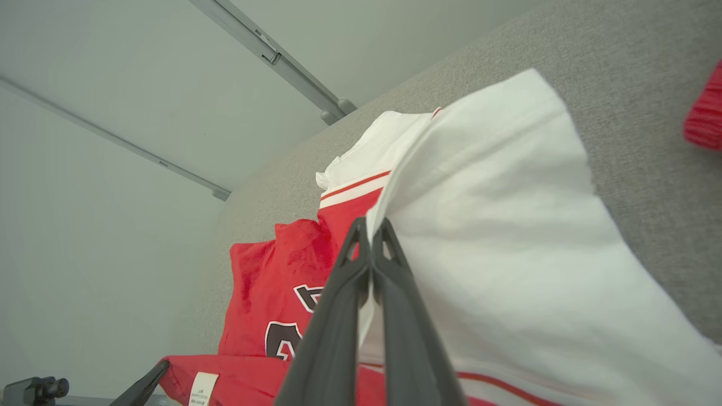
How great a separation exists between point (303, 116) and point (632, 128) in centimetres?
80.3

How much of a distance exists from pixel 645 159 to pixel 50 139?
144.4cm

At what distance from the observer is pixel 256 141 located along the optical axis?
1.002 m

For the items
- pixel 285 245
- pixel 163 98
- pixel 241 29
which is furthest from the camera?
pixel 163 98

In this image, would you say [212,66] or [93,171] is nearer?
[212,66]

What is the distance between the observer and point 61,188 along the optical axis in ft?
3.143

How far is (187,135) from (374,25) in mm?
802

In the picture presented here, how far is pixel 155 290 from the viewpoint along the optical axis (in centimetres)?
116.5

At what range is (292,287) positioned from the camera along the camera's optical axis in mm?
234

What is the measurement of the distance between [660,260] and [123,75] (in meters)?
1.116

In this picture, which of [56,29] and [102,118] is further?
[102,118]

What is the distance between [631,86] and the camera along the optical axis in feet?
0.485

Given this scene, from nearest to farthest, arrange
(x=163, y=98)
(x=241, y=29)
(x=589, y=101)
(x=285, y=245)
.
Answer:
(x=589, y=101) < (x=285, y=245) < (x=241, y=29) < (x=163, y=98)

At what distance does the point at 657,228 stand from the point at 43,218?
1.470 metres

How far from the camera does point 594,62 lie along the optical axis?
0.169m

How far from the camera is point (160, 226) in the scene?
1.189m

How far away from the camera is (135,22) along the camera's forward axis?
0.634 meters

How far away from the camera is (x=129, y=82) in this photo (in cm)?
80.5

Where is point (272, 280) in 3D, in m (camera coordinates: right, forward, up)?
(-0.093, 0.301, -0.086)

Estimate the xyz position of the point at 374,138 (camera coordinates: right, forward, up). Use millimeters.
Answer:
(17, 297, 66)

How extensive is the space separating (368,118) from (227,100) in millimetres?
676

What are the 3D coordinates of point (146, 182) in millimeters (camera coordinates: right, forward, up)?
(-878, 1142, 72)

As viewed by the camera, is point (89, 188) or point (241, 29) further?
point (89, 188)
